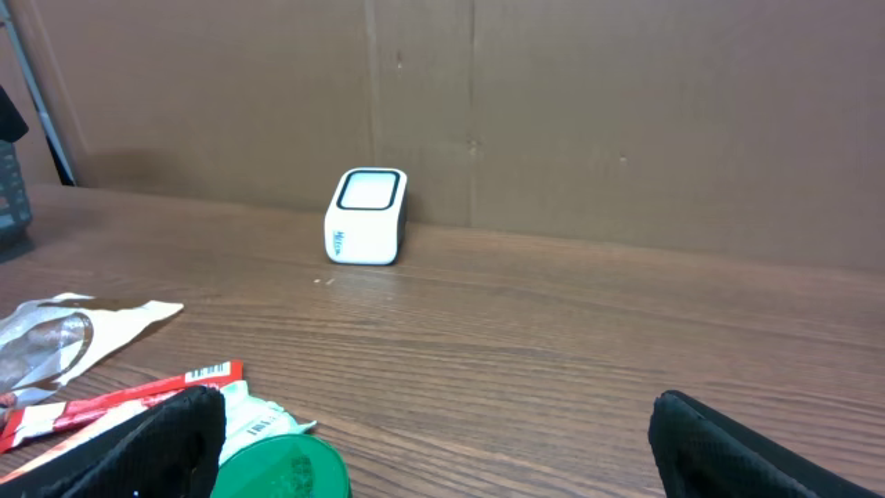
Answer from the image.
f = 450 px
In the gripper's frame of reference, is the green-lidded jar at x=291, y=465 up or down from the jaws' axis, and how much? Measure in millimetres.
down: 101
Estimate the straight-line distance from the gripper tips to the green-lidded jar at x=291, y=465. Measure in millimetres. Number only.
140
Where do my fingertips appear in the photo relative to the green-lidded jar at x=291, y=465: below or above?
above
